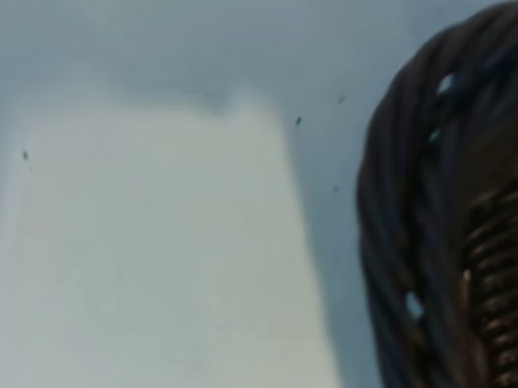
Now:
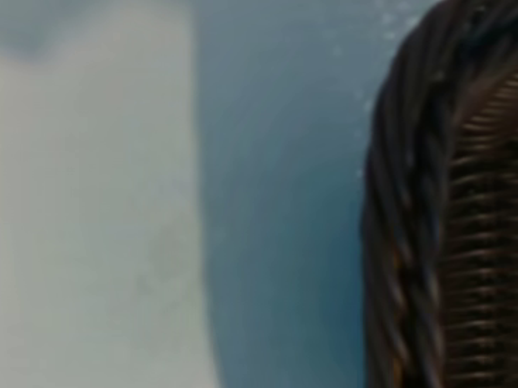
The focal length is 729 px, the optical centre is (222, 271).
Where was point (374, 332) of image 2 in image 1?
moved
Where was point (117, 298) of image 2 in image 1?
out of view
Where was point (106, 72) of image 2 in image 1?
out of view
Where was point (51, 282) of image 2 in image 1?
out of view
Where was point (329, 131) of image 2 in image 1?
out of view
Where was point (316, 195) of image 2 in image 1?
out of view
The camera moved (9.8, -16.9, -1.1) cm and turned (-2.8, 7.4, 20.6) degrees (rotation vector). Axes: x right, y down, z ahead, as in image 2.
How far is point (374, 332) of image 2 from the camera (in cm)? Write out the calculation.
In image 1: it moved, so can't triangulate
Depth by eye: about 12.1 cm
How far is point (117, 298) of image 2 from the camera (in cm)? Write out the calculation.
In image 1: out of view, so can't triangulate
Depth by eye: about 17.4 cm
